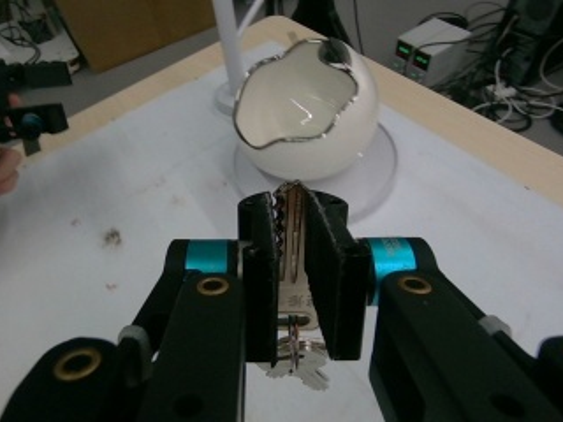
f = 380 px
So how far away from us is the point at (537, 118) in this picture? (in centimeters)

It's 133.8 cm away.

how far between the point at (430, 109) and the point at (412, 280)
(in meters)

That's roughly 0.447 m.

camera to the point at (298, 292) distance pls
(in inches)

Roughly 4.8 in.

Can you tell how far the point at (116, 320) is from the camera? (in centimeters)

It's roughly 31.9 cm from the lens.

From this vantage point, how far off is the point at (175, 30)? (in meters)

About 1.862 m.

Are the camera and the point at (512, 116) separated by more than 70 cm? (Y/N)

Y

